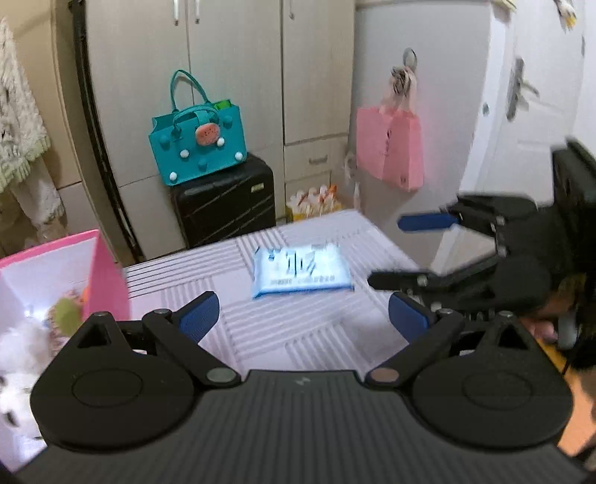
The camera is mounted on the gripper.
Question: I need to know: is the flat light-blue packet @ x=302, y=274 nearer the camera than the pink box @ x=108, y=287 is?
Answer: No.

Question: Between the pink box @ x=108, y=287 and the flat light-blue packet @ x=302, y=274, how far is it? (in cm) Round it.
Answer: 24 centimetres.

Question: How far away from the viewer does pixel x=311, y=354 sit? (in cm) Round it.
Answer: 28 centimetres.

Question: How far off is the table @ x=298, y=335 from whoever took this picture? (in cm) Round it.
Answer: 30 centimetres.

